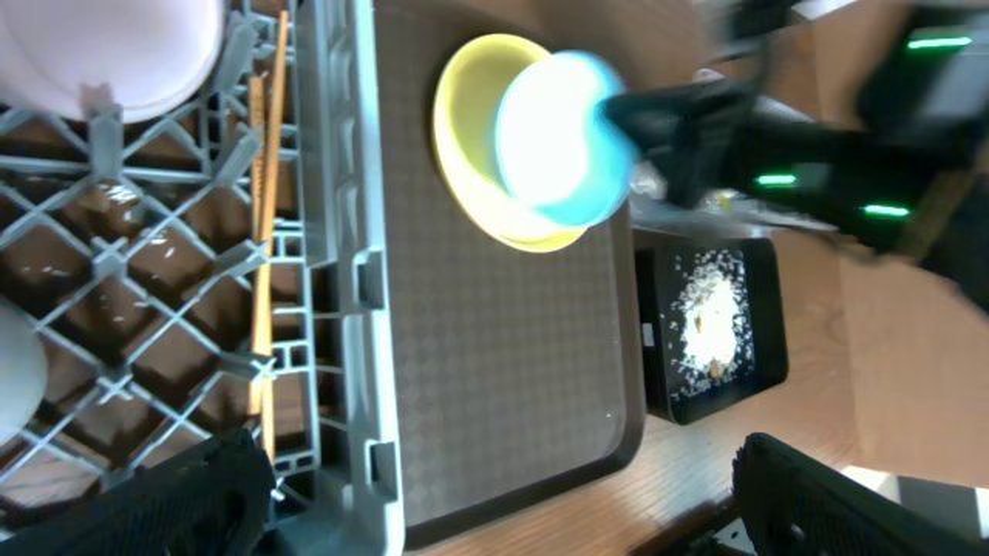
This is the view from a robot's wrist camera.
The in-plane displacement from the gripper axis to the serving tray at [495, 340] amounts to 0.002 metres left and 0.153 metres down.
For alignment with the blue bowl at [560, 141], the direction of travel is right.
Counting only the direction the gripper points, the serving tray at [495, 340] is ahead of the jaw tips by 0.275 metres.
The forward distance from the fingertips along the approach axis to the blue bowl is 0.328 metres.
